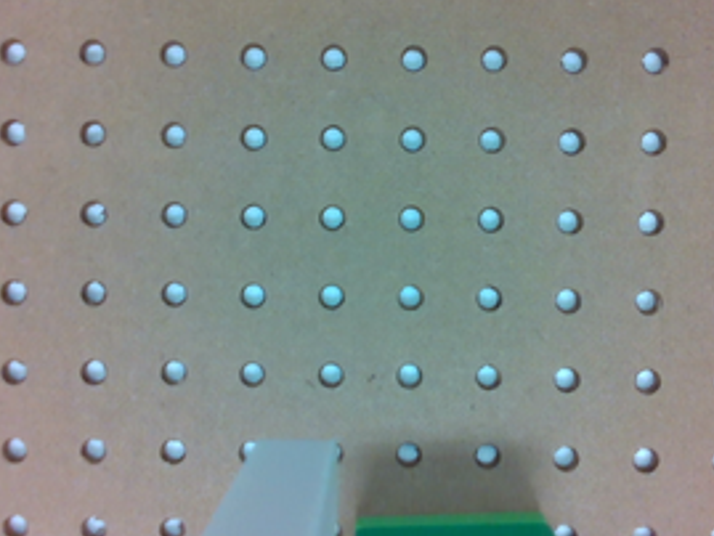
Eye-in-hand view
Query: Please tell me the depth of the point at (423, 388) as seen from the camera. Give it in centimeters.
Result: 26.3
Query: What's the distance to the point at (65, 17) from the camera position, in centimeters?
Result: 26.0
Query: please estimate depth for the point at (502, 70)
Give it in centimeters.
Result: 25.6
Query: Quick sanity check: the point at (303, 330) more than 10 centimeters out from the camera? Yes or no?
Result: yes
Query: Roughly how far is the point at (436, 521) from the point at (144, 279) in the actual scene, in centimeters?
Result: 12.1
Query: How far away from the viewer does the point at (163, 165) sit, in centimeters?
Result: 26.2
